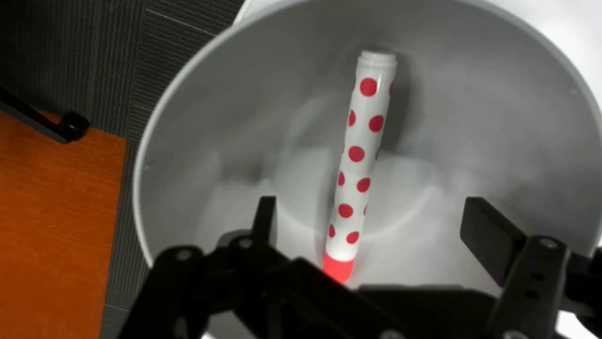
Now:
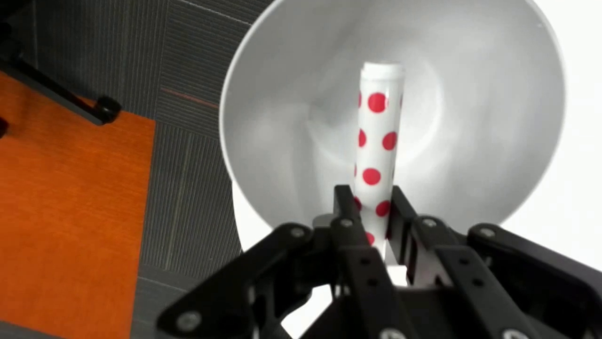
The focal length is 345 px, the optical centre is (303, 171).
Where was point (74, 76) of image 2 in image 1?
[38, 90]
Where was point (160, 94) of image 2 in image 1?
[132, 111]
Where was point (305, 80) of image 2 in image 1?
[264, 129]
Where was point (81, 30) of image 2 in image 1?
[47, 42]
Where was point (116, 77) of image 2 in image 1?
[84, 92]
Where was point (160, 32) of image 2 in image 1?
[133, 46]
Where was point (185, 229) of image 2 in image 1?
hidden
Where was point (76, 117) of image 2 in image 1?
[40, 134]
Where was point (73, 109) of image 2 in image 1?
[34, 126]
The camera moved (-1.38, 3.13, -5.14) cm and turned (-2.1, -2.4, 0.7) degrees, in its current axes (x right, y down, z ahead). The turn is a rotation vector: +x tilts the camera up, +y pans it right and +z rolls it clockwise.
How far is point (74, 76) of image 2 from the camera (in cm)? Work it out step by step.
Same point in image 1: (38, 90)
Lens distortion: small
Without the rotation = (38, 90) rotated by (2.1, 2.4, -0.7) degrees = (57, 82)
Parallax in x = 57 - 74 = -17 px
Pixels from centre = 57 - 303 = -246 px
Depth = (focal length * move right - pixels from centre * move ahead) / parallax = (345 * (-1.38) - (-246) * (-5.14)) / (-17) = (-476.1 - 1264.44) / (-17) = -1740.54 / (-17) = 102.4 cm
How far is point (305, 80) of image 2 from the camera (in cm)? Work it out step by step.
Same point in image 1: (264, 129)
Lens distortion: small
Without the rotation = (264, 129) rotated by (2.1, 2.4, -0.7) degrees = (278, 117)
Parallax in y = 117 - 80 = 37 px
Pixels from centre = 117 - 171 = -54 px
Depth = (focal length * move down - pixels from centre * move ahead) / parallax = (345 * 3.13 - (-54) * (-5.14)) / 37 = (1079.85 - 277.56) / 37 = 802.29 / 37 = 21.7 cm
